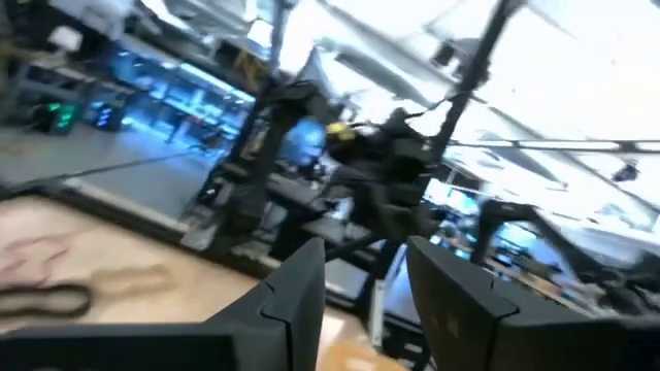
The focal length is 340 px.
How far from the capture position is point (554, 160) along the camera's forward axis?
4283 mm

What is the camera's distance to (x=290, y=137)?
75.6 centimetres

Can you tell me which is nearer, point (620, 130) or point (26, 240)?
point (26, 240)

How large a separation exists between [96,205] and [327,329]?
1.749 ft

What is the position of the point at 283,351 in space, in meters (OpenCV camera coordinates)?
(-0.008, 0.027, 0.055)

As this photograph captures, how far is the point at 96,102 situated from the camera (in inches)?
176.76

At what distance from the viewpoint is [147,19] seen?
450.6cm

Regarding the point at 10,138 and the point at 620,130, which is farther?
the point at 620,130

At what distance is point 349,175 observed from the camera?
415 millimetres

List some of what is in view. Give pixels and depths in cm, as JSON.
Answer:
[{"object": "table", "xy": [232, 280], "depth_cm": 67.8}]

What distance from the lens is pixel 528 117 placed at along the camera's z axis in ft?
13.97

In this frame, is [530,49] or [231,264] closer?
[231,264]

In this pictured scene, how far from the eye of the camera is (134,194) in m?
3.42

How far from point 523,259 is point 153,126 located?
5232 mm

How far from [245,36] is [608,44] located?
4.16 meters

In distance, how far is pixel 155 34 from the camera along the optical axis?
455.0 centimetres

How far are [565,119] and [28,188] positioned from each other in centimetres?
501.2

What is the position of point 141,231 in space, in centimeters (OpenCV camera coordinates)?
(-39.1, 8.7, 68.0)
